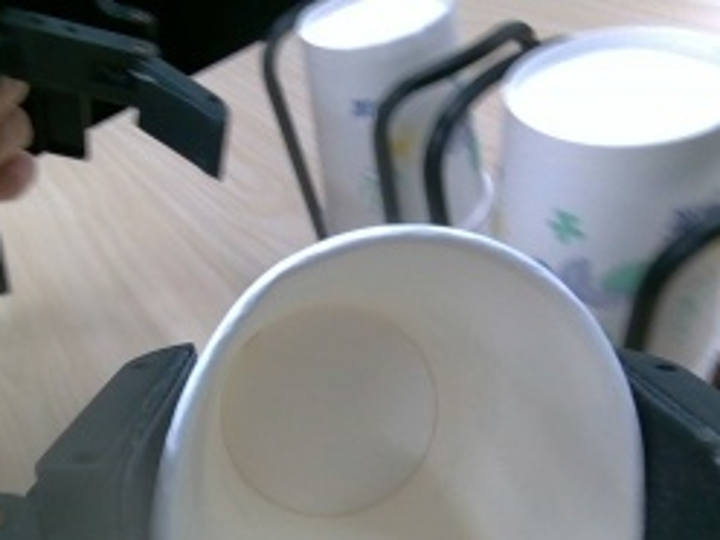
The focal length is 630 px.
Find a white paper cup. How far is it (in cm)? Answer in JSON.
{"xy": [396, 535], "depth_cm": 11.4}
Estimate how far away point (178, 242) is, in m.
0.382
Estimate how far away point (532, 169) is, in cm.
14.4
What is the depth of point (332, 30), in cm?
21.0
